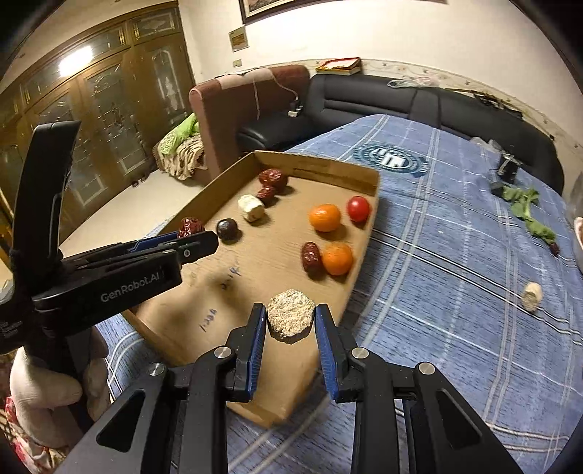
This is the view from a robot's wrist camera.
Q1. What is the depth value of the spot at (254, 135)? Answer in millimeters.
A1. 1283mm

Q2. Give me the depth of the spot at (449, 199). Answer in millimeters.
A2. 276mm

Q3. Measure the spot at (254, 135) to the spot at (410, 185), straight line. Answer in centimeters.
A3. 123.5cm

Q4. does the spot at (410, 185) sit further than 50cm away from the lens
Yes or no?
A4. No

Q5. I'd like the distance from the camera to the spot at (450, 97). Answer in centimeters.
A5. 77.7cm

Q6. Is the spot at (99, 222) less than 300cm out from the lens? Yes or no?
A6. Yes

